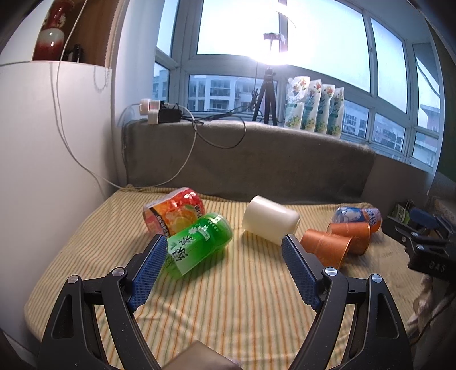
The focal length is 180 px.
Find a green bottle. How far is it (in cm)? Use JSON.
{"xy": [211, 233], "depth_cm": 26.1}
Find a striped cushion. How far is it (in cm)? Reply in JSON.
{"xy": [239, 302], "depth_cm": 20.3}
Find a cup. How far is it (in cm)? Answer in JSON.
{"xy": [358, 231], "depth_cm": 25.4}
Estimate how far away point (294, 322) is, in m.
0.167
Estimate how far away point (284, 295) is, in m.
0.213
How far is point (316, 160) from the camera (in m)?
0.469
